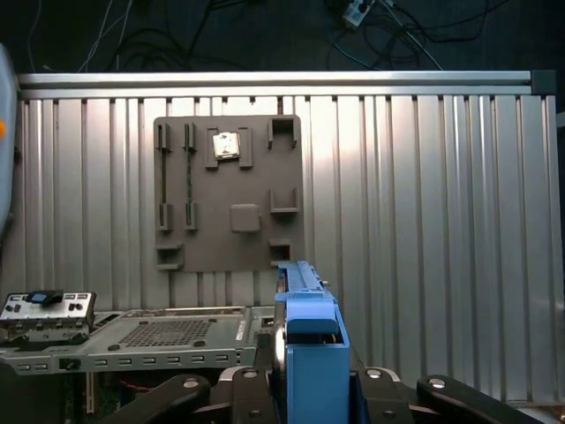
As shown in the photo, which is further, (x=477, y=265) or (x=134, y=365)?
(x=477, y=265)

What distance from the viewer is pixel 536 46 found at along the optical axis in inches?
55.57

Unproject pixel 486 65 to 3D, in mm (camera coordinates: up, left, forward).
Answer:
(612, -831, 1403)

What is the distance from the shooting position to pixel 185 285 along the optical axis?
492 millimetres

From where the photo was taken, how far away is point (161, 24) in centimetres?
133.9

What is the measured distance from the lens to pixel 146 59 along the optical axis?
1334 mm

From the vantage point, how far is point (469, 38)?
1.403 metres

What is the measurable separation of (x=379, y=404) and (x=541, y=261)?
21.93 inches

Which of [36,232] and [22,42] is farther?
[22,42]

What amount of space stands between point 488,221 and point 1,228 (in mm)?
680

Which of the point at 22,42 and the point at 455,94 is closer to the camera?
the point at 455,94

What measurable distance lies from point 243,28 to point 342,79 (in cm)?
102.5

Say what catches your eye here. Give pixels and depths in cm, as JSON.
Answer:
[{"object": "grey tray", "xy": [229, 194], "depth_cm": 49.0}]

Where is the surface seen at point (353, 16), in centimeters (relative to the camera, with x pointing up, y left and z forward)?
(78.7, -28.0, 136.3)

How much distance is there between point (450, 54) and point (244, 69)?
835mm

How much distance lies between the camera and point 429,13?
139.6cm

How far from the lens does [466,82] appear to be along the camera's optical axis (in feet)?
1.698

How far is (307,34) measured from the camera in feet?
4.482
